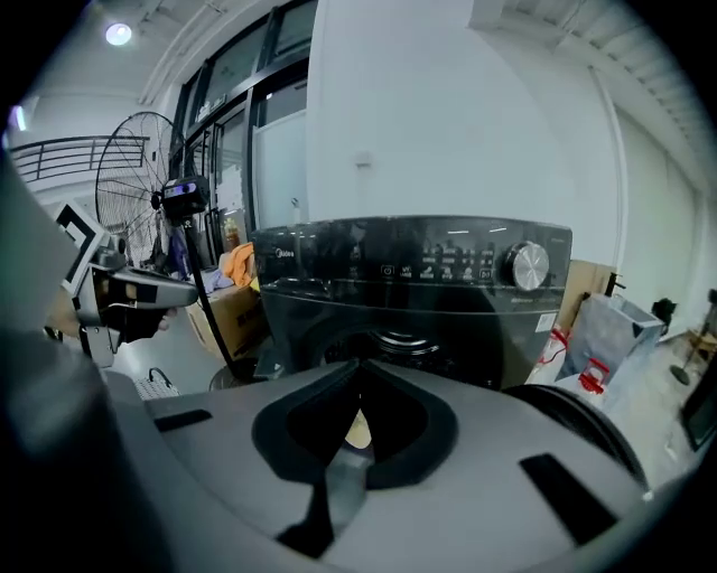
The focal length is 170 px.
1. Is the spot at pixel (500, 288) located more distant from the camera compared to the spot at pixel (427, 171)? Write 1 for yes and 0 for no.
0
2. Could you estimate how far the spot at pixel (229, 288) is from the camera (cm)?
104.5 centimetres
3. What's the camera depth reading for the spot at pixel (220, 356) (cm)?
97.0 centimetres
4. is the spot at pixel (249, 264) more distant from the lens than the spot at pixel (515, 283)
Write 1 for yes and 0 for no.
1
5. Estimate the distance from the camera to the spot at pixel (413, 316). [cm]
24.2 centimetres
